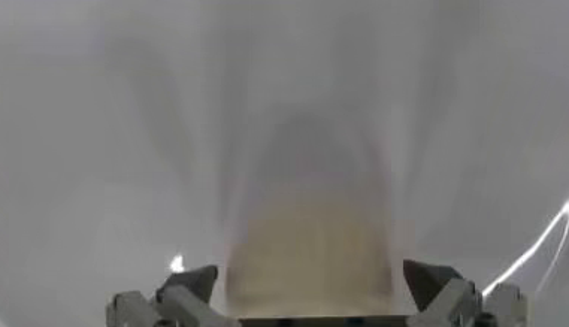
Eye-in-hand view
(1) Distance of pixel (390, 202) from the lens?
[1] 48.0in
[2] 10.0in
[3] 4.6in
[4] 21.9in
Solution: [2] 10.0in
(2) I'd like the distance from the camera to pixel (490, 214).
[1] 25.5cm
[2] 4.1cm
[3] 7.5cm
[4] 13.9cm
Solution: [1] 25.5cm
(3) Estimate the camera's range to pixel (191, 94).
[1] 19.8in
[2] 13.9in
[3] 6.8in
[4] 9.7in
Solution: [4] 9.7in
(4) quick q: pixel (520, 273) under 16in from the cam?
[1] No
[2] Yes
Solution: [2] Yes
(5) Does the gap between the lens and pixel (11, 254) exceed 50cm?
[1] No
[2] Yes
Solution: [1] No
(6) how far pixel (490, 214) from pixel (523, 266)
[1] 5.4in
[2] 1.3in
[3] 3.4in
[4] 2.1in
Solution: [2] 1.3in
